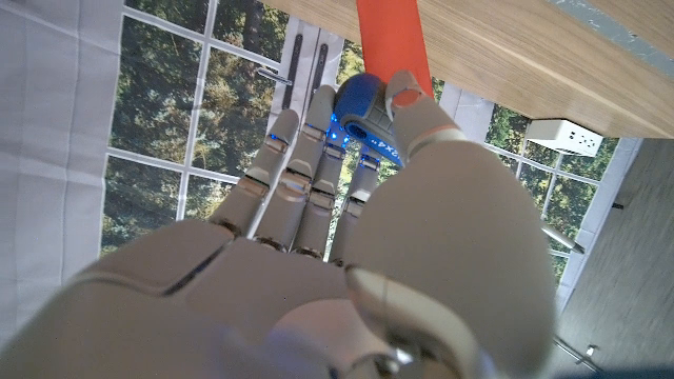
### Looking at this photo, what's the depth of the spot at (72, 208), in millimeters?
around 383 millimeters

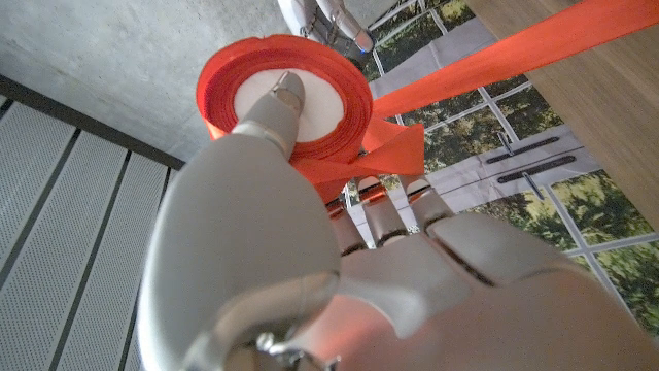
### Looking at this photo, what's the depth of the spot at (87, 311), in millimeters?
around 890 millimeters

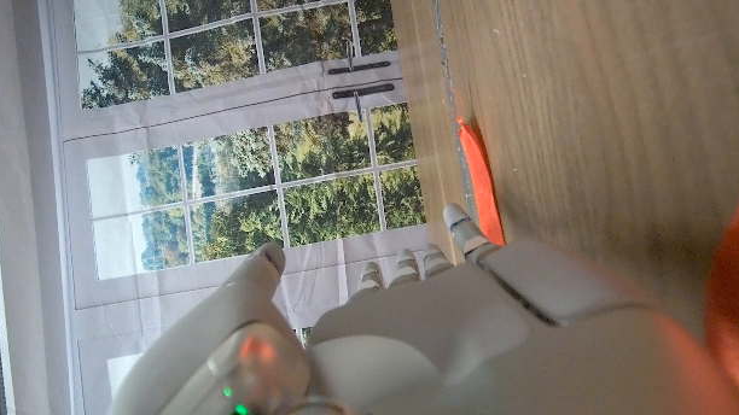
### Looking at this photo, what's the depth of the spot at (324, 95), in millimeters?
around 546 millimeters

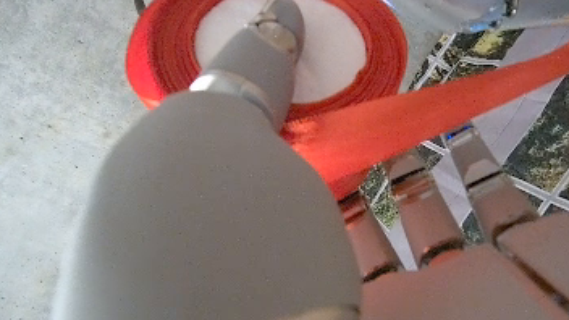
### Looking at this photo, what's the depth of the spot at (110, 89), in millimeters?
around 883 millimeters

